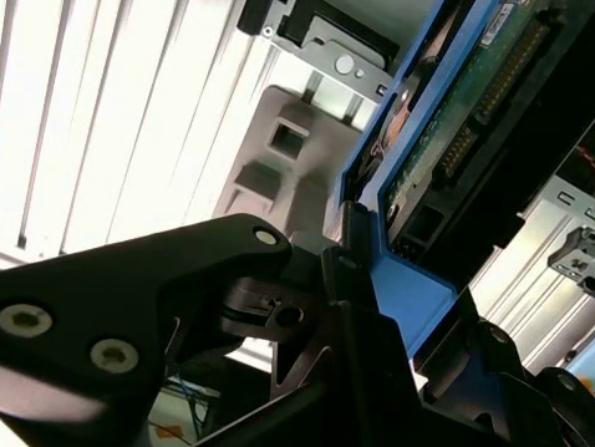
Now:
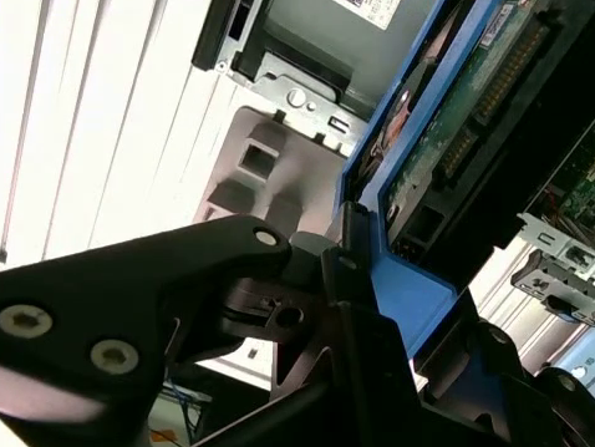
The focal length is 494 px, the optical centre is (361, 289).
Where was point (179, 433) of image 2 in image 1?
[186, 429]
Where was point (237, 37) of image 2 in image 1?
[284, 0]
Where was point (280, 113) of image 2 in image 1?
[308, 93]
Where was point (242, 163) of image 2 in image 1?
[271, 143]
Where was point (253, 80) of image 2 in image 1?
[300, 45]
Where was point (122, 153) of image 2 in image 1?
[146, 135]
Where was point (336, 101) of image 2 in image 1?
[385, 68]
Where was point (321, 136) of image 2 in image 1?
[349, 117]
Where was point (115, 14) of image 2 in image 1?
out of view
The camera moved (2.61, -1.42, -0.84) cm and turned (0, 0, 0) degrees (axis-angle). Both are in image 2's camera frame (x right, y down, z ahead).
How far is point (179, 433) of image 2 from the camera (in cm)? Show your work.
Same point in image 1: (186, 429)
Lens distortion: small
Corrected for the turn = (186, 429) rotated by (0, 0, 0) degrees = (186, 429)
Parallax in x = 186 - 179 = 7 px, too small to triangulate
Depth by eye ~ 158.3 cm
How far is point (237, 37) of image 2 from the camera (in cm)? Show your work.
Same point in image 1: (284, 0)
Lens distortion: small
Corrected for the turn = (284, 0) rotated by (0, 0, 0) degrees = (284, 0)
Parallax in x = 284 - 237 = 47 px
Pixels from centre = 284 - 361 = -77 px
Depth = (focal length * move right - pixels from centre * move ahead) / parallax = (494 * 2.61 - (-77) * (-0.84)) / 47 = (1289.34 - 64.68) / 47 = 1224.66 / 47 = 26.1 cm
